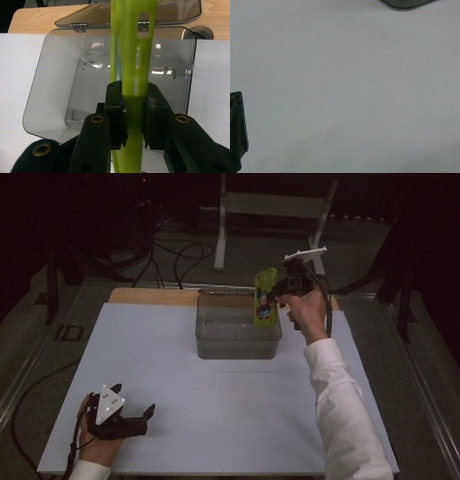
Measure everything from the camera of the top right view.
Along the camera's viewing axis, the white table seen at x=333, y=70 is 21.3 cm out.
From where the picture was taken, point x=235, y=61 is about 23.2 cm away.
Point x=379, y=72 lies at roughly 20.6 cm from the camera.
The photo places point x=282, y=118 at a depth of 18.0 cm.
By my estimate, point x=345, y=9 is 28.4 cm from the camera.
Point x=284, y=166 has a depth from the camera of 15.3 cm.
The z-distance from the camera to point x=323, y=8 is 28.9 cm.
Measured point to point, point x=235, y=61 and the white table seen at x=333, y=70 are 9.3 cm apart.
